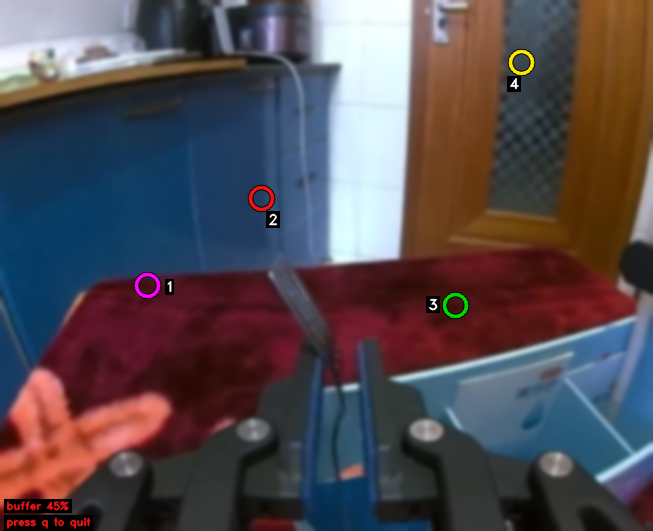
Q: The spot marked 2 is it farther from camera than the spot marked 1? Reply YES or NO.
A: YES
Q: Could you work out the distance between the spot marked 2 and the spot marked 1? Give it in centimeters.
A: about 75.1 centimetres
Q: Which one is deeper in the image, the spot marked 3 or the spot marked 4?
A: the spot marked 4
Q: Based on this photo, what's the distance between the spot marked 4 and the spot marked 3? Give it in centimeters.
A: about 108.3 centimetres
